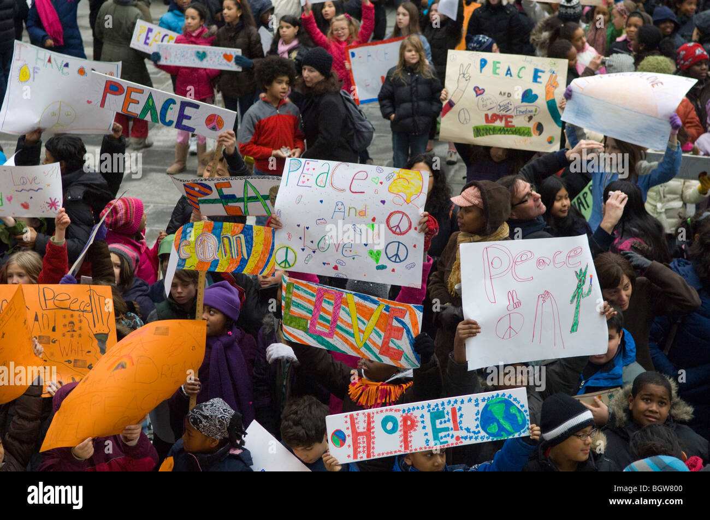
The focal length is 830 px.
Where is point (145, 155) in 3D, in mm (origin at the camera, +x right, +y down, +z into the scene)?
(-2418, -1207, 9602)

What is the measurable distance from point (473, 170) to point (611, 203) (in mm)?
2367

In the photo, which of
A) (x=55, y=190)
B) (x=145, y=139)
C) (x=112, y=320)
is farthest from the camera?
(x=145, y=139)

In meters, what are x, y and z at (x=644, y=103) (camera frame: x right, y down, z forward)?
(1.92, -1.04, 5.51)

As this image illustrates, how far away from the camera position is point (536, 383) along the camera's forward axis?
4176 millimetres

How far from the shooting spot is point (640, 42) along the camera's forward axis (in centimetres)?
875

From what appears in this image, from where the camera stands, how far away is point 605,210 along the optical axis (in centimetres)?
481

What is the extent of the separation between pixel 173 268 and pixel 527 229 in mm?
2057

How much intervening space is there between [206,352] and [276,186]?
1.05 meters

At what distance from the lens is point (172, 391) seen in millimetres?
3822

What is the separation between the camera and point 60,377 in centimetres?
423

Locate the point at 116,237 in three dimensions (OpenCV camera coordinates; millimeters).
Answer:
(-1588, -152, 5543)

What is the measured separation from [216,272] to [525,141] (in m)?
3.09

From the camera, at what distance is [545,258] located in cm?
409

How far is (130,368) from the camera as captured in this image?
144 inches

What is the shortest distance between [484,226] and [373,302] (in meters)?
0.75

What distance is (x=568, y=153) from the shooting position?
5.62 metres

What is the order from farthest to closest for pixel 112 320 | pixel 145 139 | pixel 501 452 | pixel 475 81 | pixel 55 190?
pixel 145 139 > pixel 475 81 > pixel 55 190 > pixel 112 320 > pixel 501 452

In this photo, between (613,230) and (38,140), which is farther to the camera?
(38,140)

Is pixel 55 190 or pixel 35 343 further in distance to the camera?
pixel 55 190

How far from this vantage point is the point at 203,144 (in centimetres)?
872

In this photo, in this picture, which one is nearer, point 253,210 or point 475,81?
point 253,210

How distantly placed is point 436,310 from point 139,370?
5.94 ft
